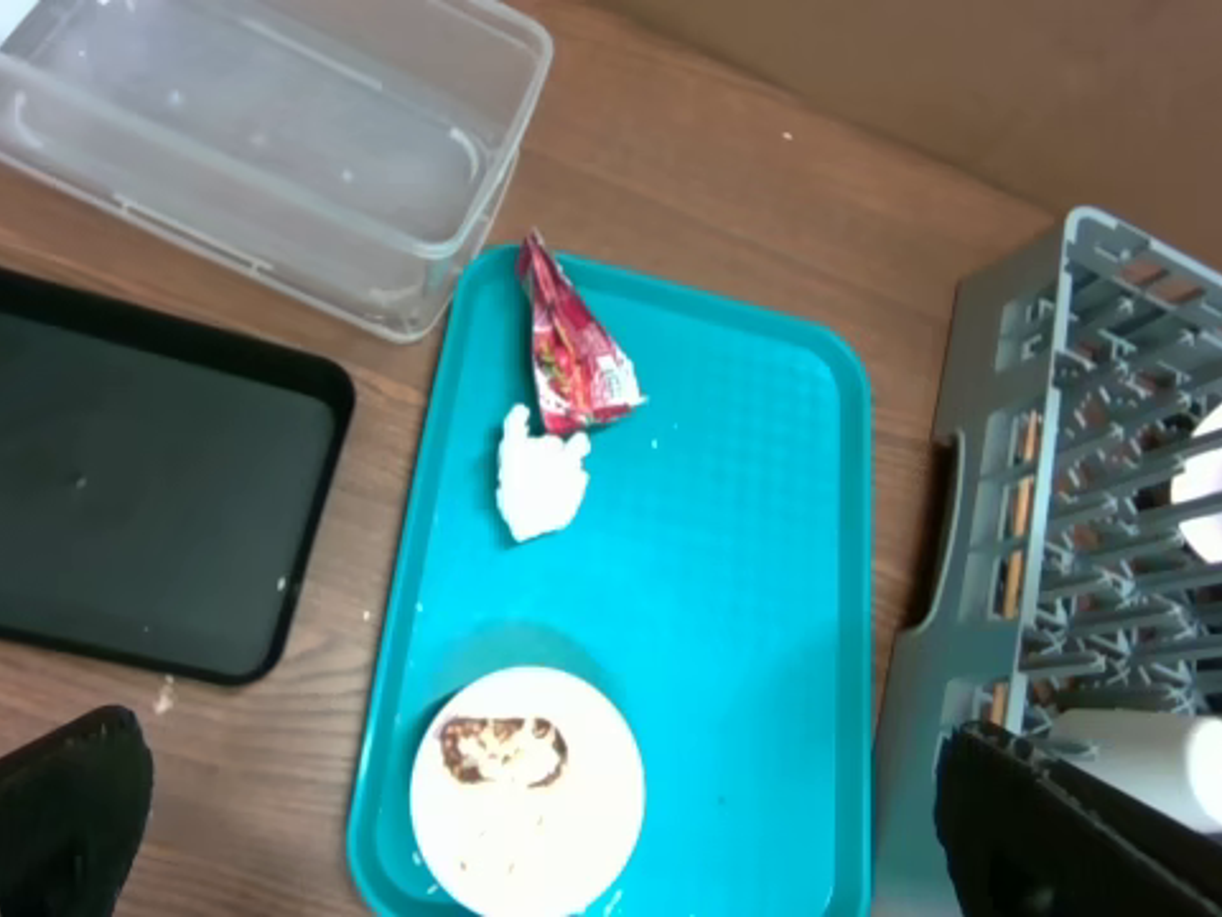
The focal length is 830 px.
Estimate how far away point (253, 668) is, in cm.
44.1
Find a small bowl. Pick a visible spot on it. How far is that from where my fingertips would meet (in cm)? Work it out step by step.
Where the fingertips would meet: at (539, 754), depth ≈ 9.5 cm
Small bowl: at (525, 841), depth ≈ 43.3 cm
Forward = object depth - fingertip depth = 43.3 - 9.5 = 33.8 cm
Right of the fingertips ≈ -1.0 cm
Down from the fingertips ≈ 16.6 cm
Total distance = √(forward² + right² + down²) = √(33.8² + (-1.0)² + 16.6²) = 37.7 cm
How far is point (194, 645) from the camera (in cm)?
43.8
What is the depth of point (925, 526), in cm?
59.0
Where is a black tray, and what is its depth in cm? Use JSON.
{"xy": [31, 457], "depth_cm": 44.6}
